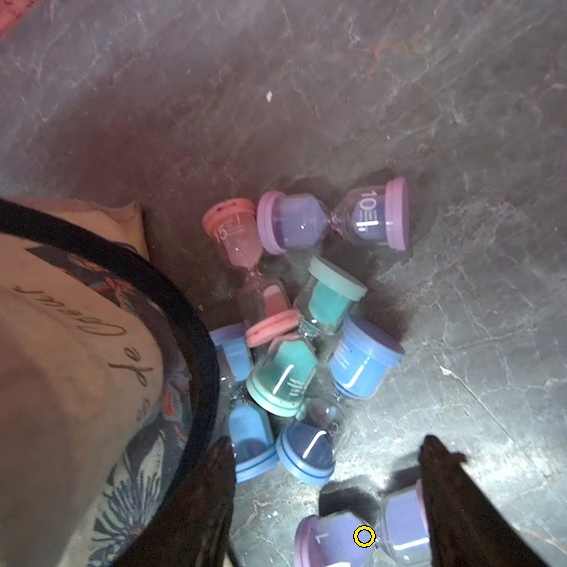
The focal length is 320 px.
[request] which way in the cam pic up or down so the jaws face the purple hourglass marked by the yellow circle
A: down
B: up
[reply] A: down
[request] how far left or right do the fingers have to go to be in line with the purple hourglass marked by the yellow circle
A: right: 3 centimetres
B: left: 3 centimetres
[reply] A: right: 3 centimetres
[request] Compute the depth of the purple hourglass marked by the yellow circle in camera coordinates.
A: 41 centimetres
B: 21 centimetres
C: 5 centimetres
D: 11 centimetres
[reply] B: 21 centimetres
